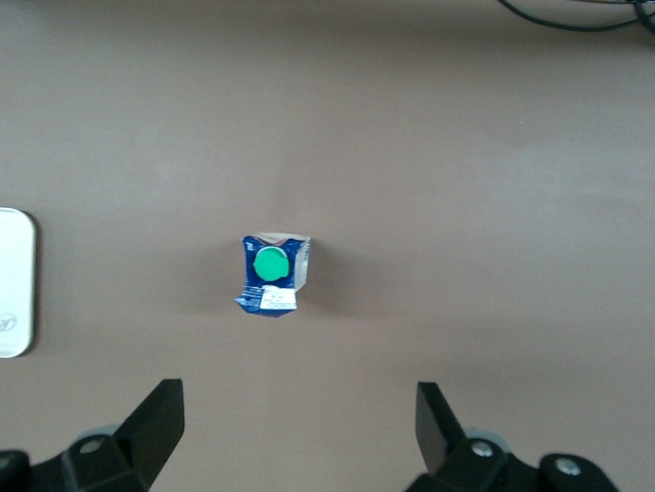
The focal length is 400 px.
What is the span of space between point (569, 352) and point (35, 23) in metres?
0.924

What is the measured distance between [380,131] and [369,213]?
120 millimetres

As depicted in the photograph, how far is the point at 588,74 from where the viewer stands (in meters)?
0.577

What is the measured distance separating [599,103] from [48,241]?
0.840 m

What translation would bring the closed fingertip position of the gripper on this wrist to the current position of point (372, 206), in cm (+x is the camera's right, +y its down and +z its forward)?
(7.2, -12.0, 42.1)

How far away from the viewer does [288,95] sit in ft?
1.882

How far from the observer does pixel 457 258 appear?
0.590 metres

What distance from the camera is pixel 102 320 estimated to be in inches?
23.18

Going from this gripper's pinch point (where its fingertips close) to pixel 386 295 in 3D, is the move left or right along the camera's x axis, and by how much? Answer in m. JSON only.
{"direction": "right", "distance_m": 0.095}

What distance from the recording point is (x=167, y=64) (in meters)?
0.569

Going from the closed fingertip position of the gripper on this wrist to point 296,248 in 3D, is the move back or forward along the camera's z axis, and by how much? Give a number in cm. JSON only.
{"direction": "forward", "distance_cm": 24.4}

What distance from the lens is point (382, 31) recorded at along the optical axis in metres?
0.570

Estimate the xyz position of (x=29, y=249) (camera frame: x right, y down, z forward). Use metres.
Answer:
(-0.441, 0.003, 0.575)

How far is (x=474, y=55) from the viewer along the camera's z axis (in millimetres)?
574

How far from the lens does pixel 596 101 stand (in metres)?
0.580

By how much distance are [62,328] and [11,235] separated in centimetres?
15.4

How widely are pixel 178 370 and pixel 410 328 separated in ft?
1.167

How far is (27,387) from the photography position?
0.593 m

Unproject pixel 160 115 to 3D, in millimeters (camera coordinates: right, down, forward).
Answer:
(-248, -192, 573)

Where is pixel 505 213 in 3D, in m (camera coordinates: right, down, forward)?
(0.260, -0.050, 0.587)

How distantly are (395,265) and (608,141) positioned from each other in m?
0.367

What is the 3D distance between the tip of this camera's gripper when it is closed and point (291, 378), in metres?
0.457
